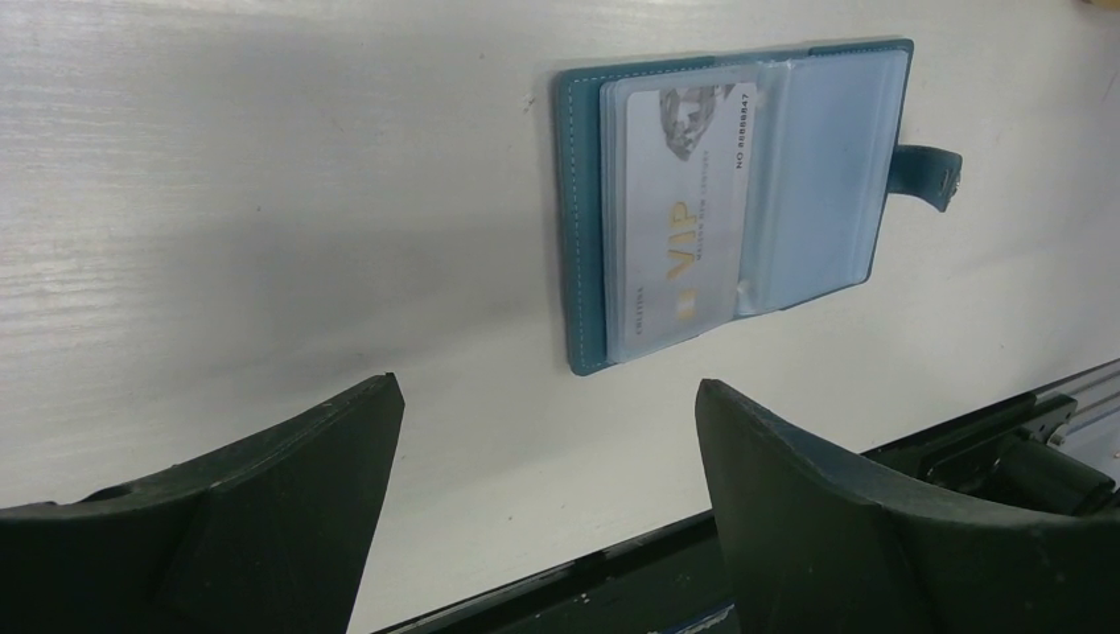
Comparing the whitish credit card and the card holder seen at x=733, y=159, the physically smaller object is the whitish credit card.
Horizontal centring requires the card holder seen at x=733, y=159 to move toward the left.
